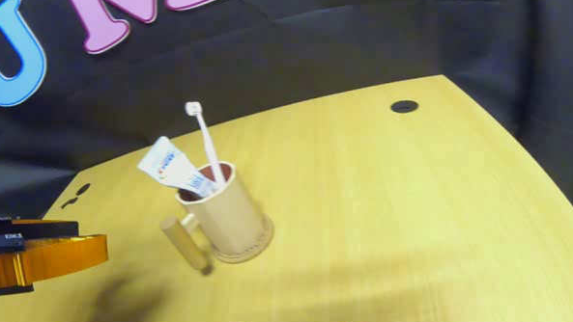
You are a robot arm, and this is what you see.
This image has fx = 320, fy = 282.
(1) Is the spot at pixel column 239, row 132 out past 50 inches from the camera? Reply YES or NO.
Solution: NO
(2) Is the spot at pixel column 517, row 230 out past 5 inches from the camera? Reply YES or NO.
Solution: YES
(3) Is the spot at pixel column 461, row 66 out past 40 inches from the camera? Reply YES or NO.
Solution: NO
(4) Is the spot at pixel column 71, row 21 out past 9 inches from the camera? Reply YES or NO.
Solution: YES
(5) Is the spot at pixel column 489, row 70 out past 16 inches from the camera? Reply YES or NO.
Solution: YES
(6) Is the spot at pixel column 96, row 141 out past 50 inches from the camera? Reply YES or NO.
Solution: NO
